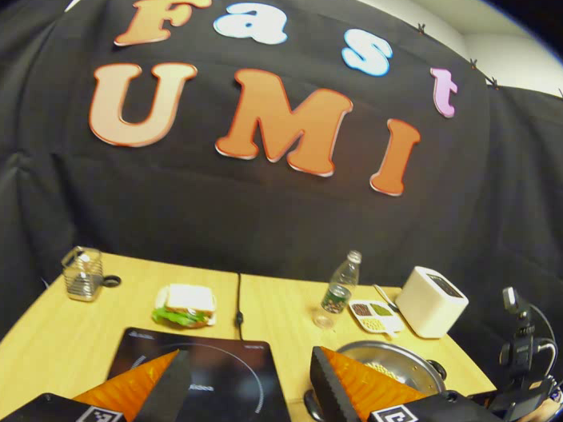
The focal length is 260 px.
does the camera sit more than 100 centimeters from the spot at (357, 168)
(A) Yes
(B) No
(B)

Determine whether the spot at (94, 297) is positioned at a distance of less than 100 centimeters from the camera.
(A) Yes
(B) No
(A)

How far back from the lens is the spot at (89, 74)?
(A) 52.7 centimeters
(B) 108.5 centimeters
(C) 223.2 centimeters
(A)

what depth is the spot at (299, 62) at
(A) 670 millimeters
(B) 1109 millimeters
(A)

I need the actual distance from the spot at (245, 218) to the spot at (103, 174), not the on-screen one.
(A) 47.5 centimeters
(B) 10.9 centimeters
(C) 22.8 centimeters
(A)

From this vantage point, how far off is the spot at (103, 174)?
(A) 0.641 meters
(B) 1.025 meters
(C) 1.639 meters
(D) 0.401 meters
(A)

